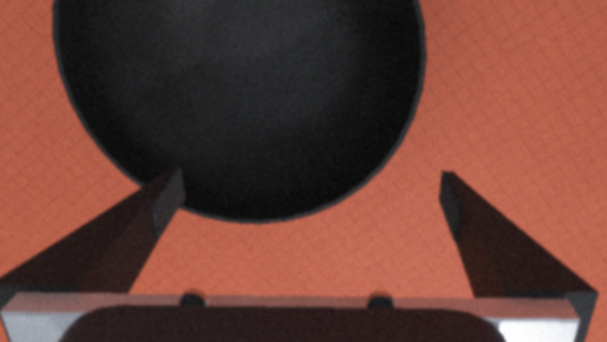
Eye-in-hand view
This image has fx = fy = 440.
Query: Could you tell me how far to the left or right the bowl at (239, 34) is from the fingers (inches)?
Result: 2.4 to the left
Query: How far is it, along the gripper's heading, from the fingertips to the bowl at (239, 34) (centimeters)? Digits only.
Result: 17.7
